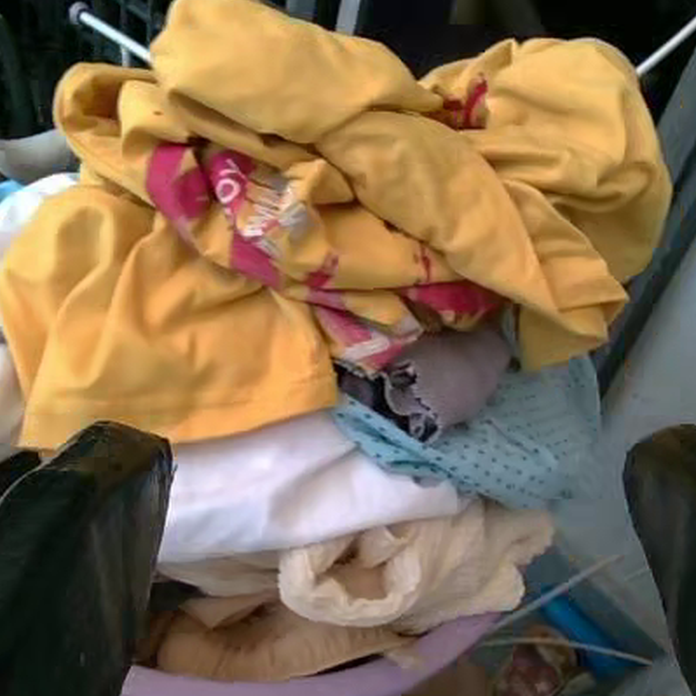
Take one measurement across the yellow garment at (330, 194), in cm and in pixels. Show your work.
Real size: about 26.5 cm
Edges: (13, 248), (657, 139)
Size in pixels = sqrt((657 - 13)^2 + (248 - 139)^2) = 653 px
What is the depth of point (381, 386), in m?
0.292
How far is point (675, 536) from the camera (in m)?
0.091
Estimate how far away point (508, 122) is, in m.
0.314
